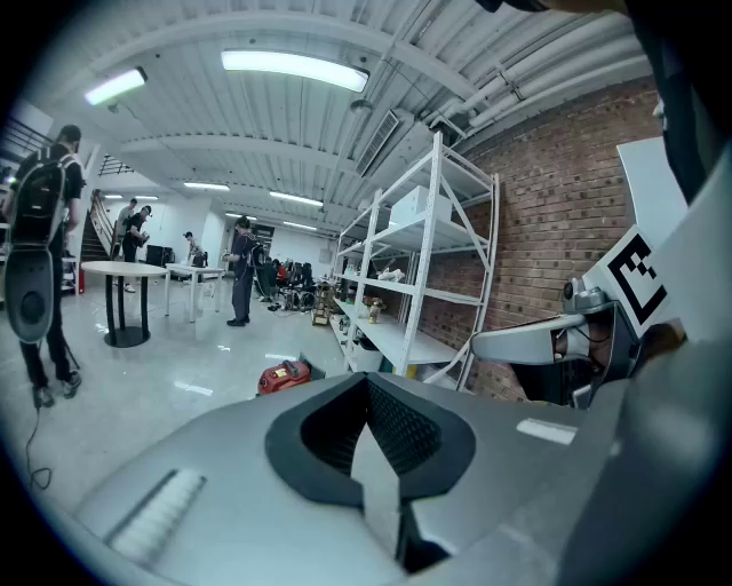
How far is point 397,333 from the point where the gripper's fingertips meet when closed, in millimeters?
1420

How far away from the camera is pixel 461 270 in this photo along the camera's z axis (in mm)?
1374

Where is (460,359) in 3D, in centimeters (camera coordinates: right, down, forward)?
(69.1, 51.1, 113.2)

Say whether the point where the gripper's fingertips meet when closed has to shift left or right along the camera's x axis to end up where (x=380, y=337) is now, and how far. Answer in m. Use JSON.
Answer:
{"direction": "right", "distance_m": 0.100}

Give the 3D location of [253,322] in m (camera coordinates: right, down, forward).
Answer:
(-1.838, 0.516, 2.509)

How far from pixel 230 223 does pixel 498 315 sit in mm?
7055

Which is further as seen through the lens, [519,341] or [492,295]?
[492,295]

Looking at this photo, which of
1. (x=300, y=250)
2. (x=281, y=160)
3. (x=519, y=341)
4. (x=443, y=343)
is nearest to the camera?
(x=519, y=341)

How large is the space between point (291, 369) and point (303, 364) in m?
0.130

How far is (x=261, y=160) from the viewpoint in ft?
8.262

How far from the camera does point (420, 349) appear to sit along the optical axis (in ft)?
3.739

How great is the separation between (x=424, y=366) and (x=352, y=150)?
299.8cm

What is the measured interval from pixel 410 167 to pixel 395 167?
0.665 ft

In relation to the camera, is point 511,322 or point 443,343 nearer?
point 511,322

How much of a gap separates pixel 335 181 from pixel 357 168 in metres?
1.099

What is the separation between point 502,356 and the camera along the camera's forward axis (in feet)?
0.400

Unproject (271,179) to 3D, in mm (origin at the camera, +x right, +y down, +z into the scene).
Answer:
(-2123, -2506, 3213)

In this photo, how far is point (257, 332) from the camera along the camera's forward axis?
2.201 m

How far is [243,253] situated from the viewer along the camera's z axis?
2160mm

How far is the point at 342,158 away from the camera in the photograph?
91.76 inches

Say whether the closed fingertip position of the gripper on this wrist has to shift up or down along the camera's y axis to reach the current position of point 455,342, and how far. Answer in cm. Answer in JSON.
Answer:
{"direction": "down", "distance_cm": 38.3}

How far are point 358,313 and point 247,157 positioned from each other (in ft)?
11.426

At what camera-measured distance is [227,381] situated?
1.085m

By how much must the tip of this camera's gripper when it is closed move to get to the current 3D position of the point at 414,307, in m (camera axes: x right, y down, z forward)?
(0.234, 0.031, 0.738)

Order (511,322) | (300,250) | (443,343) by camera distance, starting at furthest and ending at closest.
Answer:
(300,250) → (443,343) → (511,322)

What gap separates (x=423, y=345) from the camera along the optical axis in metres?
1.241

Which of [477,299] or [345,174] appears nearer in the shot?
[477,299]
